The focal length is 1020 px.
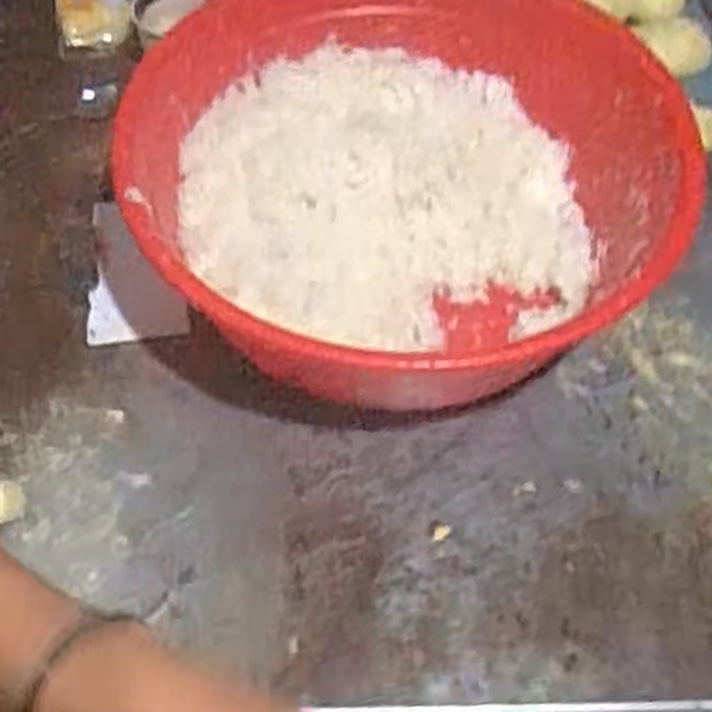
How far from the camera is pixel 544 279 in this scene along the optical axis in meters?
0.878

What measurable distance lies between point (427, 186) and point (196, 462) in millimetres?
309

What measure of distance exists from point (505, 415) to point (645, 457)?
109mm

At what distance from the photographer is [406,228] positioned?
85.9cm

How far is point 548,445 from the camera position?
792 millimetres

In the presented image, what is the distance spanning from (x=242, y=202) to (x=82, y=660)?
23.80 inches

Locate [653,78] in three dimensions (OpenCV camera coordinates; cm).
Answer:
(23.9, -22.4, 86.0)

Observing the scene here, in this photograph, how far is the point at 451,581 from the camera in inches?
28.35

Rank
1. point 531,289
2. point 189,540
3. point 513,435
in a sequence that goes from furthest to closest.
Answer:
point 531,289, point 513,435, point 189,540

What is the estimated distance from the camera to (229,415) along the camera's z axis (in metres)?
0.794

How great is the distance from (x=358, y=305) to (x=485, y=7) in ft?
0.987

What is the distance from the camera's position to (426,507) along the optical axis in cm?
75.2

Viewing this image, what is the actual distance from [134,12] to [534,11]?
0.401 m

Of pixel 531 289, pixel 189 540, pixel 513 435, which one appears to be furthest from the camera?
pixel 531 289

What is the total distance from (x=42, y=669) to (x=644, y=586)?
541 millimetres

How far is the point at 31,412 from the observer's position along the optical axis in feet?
2.566

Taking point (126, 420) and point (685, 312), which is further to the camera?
point (685, 312)

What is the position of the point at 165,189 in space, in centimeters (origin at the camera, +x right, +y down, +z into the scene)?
(-15.4, -13.4, 81.5)

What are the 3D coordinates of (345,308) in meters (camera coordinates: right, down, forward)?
(-0.009, -0.037, 0.805)

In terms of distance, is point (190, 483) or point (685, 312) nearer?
point (190, 483)

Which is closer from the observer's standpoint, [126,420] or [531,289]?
[126,420]

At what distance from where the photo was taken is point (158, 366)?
2.673 feet

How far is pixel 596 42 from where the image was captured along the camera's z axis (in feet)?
2.949
